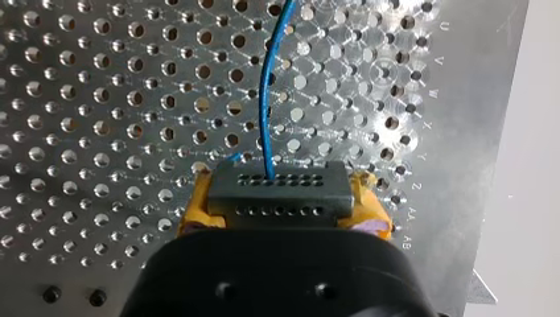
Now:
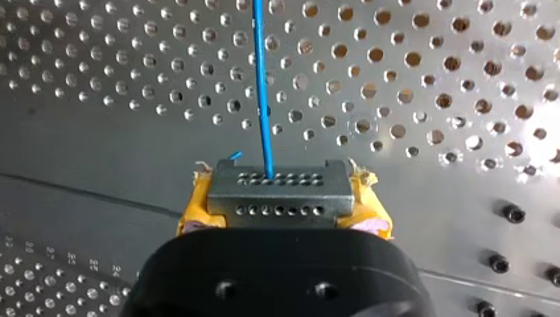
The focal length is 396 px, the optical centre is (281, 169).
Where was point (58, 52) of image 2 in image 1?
out of view
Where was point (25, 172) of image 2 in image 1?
out of view
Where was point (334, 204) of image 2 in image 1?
moved
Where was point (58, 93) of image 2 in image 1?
out of view
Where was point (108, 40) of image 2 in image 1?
out of view
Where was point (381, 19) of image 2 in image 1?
out of view
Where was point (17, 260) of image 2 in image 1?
out of view
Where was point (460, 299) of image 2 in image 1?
out of view
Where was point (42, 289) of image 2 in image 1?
out of view
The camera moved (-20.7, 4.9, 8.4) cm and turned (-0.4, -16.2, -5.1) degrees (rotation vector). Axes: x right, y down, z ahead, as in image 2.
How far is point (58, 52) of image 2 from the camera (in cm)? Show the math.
In image 1: out of view, so can't triangulate
Depth by eye ~ 27.5 cm
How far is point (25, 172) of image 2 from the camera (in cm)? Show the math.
In image 1: out of view, so can't triangulate
Depth by eye ~ 30.3 cm
